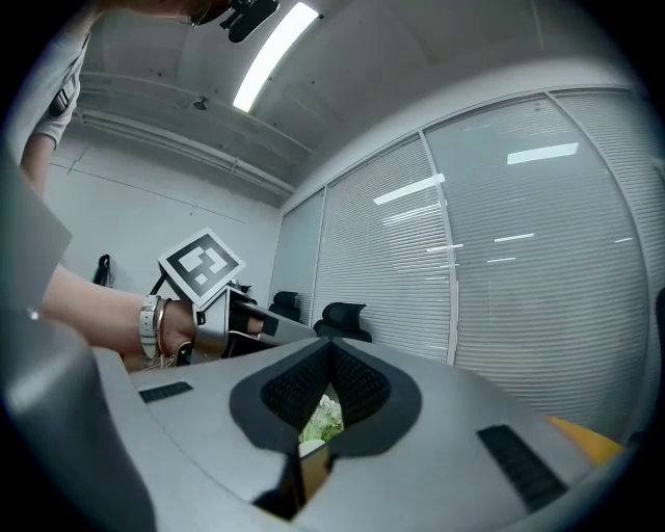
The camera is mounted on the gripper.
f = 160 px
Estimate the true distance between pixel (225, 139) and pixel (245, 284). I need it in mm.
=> 2237 mm
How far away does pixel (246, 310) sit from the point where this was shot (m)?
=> 0.146 m
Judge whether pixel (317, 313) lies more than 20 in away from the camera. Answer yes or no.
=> Yes
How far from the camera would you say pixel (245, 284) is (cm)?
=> 204.5 cm
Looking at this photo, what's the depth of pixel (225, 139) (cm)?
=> 174.0 cm
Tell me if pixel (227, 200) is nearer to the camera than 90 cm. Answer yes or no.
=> No
